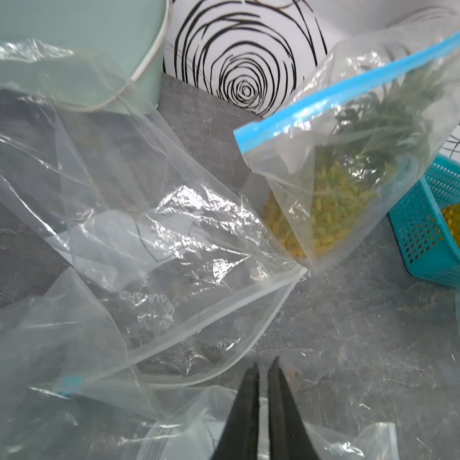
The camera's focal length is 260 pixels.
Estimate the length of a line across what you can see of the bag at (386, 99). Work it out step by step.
True span ≈ 12.0 cm
Edges: (338, 43), (434, 156)
Span in pixels = sqrt((434 - 338)^2 + (156 - 43)^2) = 148 px
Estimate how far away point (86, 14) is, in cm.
25.6
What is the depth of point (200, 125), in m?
0.428
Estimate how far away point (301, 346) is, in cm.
30.6
